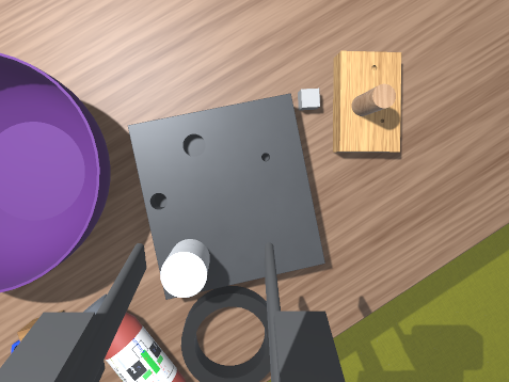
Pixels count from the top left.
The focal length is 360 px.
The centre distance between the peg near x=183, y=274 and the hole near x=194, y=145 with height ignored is 11cm.
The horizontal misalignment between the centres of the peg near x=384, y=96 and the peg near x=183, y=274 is 23cm.
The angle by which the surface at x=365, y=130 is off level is 0 deg.
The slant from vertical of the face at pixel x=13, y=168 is 90 deg.
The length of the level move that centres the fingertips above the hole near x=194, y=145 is 6cm.
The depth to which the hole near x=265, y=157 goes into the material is 1cm.
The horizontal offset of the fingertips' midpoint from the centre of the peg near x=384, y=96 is 18cm.
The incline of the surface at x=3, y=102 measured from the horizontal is 47 deg.
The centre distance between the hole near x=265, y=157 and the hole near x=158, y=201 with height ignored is 11cm.
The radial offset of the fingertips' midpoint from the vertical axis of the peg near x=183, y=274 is 6cm.
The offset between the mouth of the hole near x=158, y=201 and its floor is 2cm.
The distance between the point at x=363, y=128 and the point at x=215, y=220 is 18cm.
